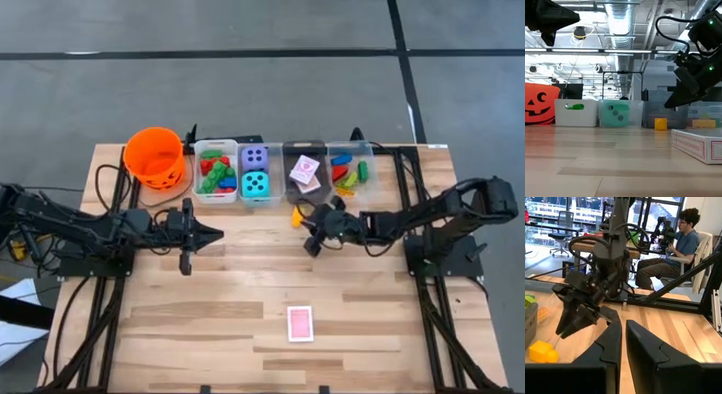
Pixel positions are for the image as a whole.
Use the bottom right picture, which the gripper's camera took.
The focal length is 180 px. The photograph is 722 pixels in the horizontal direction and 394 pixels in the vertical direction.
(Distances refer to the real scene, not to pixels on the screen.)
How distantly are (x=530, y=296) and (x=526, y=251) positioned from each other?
440.6 cm

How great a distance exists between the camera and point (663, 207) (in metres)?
4.20

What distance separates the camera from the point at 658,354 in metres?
0.07

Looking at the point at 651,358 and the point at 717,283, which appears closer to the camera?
the point at 651,358

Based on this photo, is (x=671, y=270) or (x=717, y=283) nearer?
(x=717, y=283)

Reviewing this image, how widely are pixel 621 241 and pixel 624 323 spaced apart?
27.0 centimetres

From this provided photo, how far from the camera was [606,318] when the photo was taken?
343 millimetres

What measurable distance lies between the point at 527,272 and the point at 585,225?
1.78 metres

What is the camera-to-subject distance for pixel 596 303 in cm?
38.1

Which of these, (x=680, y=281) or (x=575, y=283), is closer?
(x=575, y=283)

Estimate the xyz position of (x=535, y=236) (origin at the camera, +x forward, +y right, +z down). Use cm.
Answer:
(443.0, -230.1, -154.6)

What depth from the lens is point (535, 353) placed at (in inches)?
13.84

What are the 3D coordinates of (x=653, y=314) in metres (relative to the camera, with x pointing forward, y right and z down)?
(0.642, 0.107, 0.069)

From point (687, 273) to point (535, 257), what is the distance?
4.26m

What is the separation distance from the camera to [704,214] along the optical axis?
151.46 inches

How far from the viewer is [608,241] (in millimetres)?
362

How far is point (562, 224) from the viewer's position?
3.98 m

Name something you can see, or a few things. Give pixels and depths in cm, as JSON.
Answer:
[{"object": "yellow brick", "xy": [543, 353], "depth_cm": 34.9}, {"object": "person", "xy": [686, 241], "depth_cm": 204.5}]
